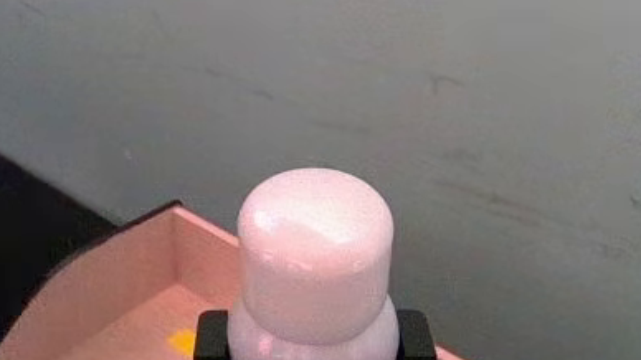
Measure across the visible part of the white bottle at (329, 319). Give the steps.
Real size ≈ 3.7 cm
Opposite edges: (229, 324), (396, 316)
Size in the image = √((396 − 229)² + (324 − 316)²) = 167 px
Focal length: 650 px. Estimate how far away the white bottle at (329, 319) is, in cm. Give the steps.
Distance from the camera = focal length × real size / size in the image = 650 × 3.7 / 167 = 14.4 cm
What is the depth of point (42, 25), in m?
0.579
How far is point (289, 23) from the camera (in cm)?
39.6
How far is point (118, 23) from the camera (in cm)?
50.7
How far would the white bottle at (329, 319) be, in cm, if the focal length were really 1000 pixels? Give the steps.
Distance from the camera = focal length × real size / size in the image = 1000 × 3.7 / 167 = 22.2 cm
